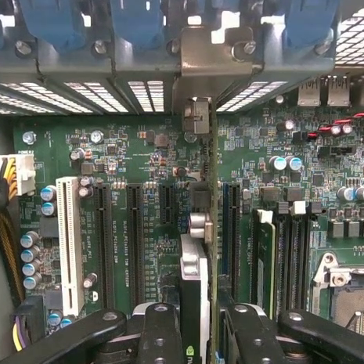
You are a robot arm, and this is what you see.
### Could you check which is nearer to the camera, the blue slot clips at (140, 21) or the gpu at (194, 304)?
the blue slot clips

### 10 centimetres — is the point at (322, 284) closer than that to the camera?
no

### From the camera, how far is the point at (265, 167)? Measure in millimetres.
about 200 millimetres

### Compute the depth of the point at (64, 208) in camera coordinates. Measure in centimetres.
about 18.4 centimetres

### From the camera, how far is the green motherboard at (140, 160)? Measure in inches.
about 7.7 inches

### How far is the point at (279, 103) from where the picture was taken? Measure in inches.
about 7.6 inches

